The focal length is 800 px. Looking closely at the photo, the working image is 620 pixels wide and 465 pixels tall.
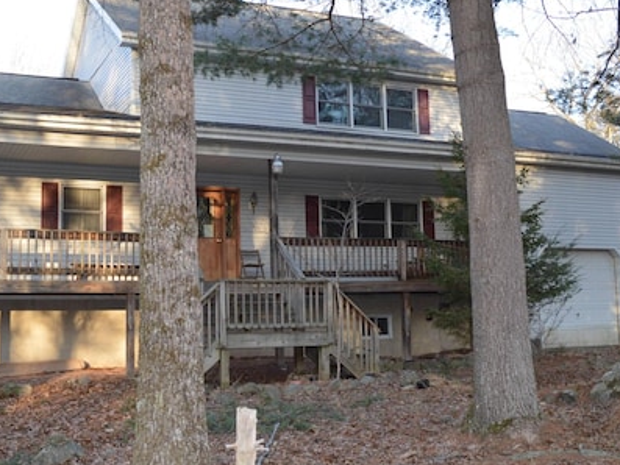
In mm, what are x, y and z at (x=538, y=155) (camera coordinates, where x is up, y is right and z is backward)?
(1687, 4941, -17875)

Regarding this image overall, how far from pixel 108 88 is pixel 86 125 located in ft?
15.0

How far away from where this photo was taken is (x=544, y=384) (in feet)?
39.1

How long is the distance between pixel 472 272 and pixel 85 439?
4.42m

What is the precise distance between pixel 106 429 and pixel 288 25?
37.1ft

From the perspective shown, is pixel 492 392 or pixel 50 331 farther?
pixel 50 331

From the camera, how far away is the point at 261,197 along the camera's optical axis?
53.9ft

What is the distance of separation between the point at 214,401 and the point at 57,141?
514 cm

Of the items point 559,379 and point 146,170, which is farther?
point 559,379

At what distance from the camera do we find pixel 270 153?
1428cm

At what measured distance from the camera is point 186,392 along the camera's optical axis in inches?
198

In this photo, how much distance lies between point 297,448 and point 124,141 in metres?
7.08

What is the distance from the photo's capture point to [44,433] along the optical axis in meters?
8.82

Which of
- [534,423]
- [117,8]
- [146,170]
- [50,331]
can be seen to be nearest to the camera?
[146,170]

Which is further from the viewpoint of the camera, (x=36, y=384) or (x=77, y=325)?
(x=77, y=325)

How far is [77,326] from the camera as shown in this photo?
14776mm

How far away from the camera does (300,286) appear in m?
12.9

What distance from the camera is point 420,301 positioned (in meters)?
18.2

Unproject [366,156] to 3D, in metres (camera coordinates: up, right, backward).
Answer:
(1.42, 1.04, -15.11)

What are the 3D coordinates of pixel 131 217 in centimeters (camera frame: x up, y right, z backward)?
(29, -346, -1529)

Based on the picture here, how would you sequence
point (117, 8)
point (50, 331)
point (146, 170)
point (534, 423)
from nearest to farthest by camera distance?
point (146, 170), point (534, 423), point (50, 331), point (117, 8)

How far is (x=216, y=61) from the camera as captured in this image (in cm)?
1113

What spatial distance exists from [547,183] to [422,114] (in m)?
3.40
